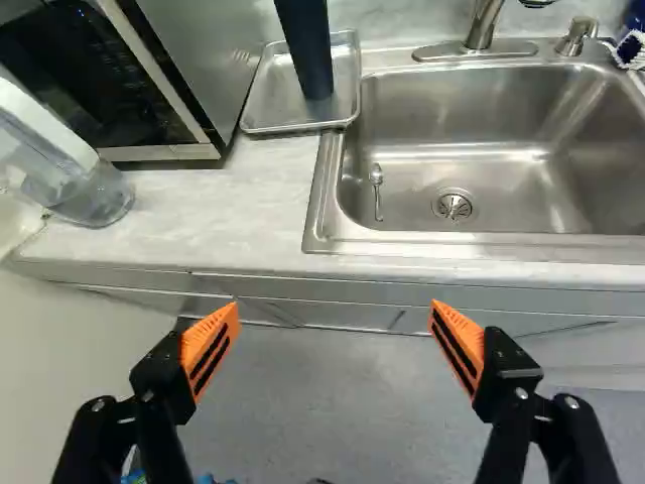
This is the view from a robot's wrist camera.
Is pixel [177, 25] farther from the camera than pixel [446, 57]? no
does the shallow metal tray seen at [269, 100] exceed 70 cm in distance from the camera no
Need depth of pixel [241, 222] from the camera. Roughly is fine. Tell me briefly. Around 41 cm.
What's the camera's distance to pixel [211, 62]? Roughly is fine. Tell me briefly. 37 cm or so.
Pixel [65, 350] — depth? Roughly is fine. Tell me briefly. Somewhere near 73 cm.
